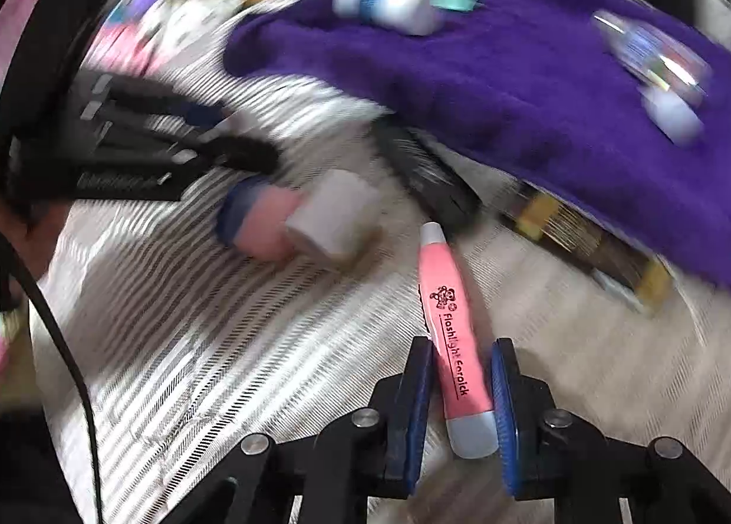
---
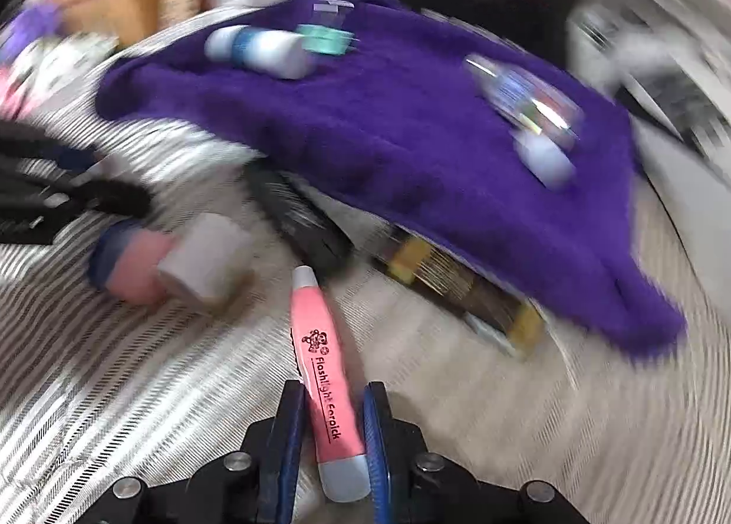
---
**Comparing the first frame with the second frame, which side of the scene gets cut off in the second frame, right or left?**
left

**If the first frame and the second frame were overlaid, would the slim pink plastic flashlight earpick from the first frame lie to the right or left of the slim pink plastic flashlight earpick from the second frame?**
right

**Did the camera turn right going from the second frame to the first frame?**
no

